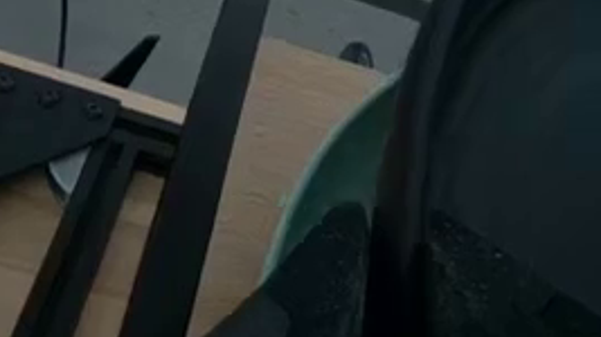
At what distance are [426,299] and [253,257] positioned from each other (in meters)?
0.250

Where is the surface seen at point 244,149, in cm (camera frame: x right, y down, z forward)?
(-2.7, -1.0, 36.0)

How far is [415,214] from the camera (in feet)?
0.313

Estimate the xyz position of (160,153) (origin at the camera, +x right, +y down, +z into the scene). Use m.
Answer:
(-0.063, -0.007, 0.334)

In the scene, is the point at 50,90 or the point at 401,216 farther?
the point at 50,90

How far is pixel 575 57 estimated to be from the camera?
158 mm

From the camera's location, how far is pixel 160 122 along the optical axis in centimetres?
33.9

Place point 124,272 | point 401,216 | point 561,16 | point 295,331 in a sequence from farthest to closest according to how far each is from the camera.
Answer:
point 124,272, point 561,16, point 401,216, point 295,331

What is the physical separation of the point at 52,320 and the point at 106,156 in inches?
2.95

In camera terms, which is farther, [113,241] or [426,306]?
[113,241]

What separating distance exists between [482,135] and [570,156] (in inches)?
0.97

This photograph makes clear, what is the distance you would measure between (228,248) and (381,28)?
52.33 inches

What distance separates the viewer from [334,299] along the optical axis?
75mm

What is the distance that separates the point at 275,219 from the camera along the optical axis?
1.138 ft

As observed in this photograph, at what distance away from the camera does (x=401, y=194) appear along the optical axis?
0.322 feet

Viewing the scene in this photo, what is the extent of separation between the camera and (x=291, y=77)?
38.8 cm

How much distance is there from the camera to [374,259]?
0.321 ft

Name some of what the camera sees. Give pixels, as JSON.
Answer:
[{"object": "pale mint plate", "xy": [327, 187]}]
